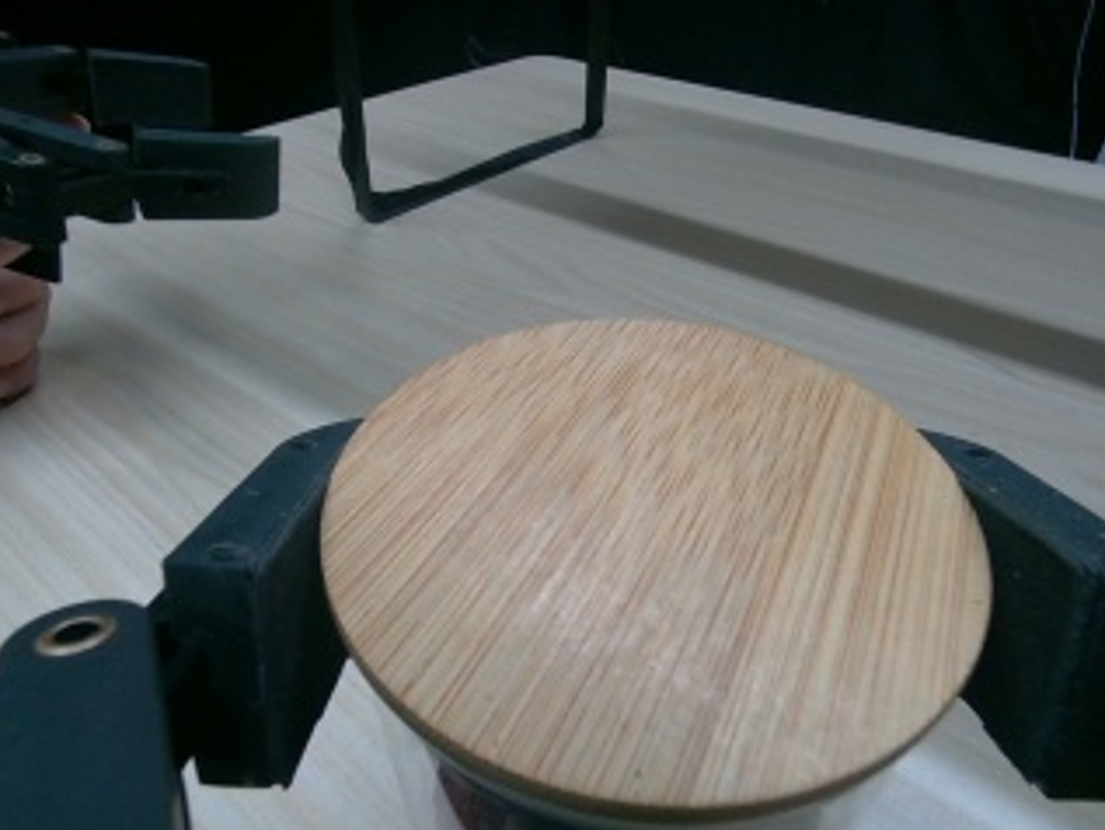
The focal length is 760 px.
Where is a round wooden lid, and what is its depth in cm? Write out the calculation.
Position in the image: (657, 563)
Edges: (325, 570), (988, 570)
Apparent span = 988 - 325 = 663 px
True span ≈ 5.7 cm
Distance from the camera = focal length × true span / apparent span = 760 × 5.7 / 663 = 6.5 cm
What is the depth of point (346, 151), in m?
0.358
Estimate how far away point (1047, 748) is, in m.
0.067
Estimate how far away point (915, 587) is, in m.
0.063
